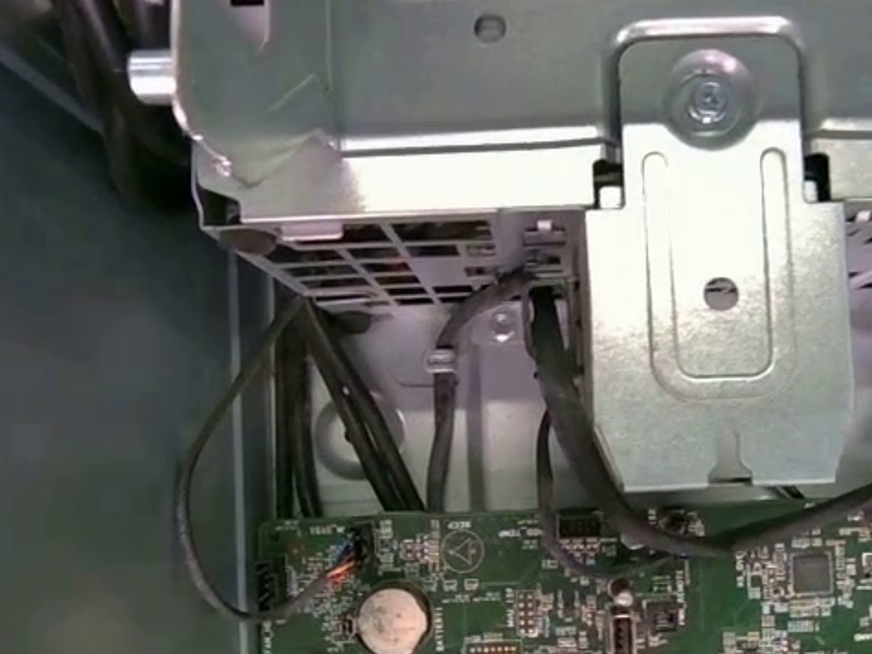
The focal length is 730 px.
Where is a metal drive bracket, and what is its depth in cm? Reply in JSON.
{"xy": [718, 333], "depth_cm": 13.5}
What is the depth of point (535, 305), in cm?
15.6
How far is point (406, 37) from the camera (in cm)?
13.5
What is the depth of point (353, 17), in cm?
13.4
